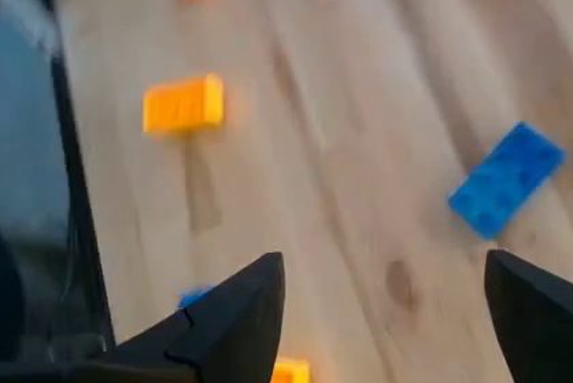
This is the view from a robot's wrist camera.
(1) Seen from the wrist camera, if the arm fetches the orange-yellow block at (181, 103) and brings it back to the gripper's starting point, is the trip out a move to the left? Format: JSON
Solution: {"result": "yes"}
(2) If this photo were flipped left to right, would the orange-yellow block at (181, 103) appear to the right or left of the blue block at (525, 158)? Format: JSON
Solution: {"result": "right"}
